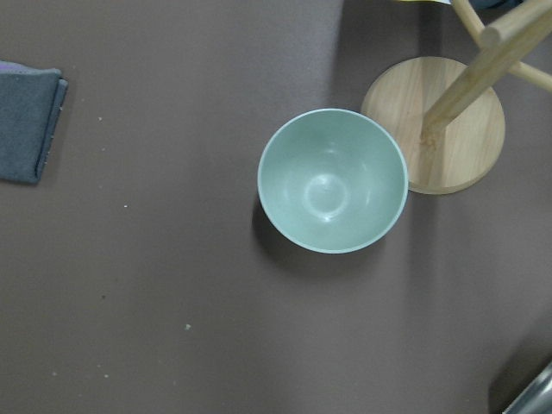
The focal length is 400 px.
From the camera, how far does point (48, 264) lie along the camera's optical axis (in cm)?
39.8

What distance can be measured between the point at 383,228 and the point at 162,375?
9.76 inches

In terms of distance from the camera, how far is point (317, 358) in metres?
0.380

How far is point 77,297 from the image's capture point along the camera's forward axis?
39.2cm

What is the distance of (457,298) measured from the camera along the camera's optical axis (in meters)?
0.390

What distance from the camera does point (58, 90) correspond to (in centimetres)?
42.6

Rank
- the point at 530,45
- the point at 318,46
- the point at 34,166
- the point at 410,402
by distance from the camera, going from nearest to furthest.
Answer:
the point at 530,45 → the point at 410,402 → the point at 34,166 → the point at 318,46

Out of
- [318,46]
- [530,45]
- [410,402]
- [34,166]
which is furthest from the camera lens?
[318,46]

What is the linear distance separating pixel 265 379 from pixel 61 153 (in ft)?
1.020

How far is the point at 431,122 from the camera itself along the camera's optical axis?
393 millimetres

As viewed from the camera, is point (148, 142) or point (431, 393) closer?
point (431, 393)

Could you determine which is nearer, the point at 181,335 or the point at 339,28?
the point at 181,335

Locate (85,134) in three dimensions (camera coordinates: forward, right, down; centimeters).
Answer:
(42.4, -20.3, -7.6)

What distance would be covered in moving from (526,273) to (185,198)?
13.79 inches

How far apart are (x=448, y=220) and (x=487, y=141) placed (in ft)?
0.300

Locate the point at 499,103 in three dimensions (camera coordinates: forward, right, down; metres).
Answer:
(0.417, 0.234, -0.108)

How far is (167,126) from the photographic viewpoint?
425 mm

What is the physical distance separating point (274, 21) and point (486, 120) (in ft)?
0.827

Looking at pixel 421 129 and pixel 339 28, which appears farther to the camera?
pixel 339 28

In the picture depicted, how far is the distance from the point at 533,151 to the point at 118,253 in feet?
1.447

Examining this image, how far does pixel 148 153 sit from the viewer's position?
420 mm

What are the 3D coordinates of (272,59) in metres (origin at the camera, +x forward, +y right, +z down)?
(0.439, -0.005, -0.161)

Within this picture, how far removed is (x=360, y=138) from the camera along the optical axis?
0.380 meters
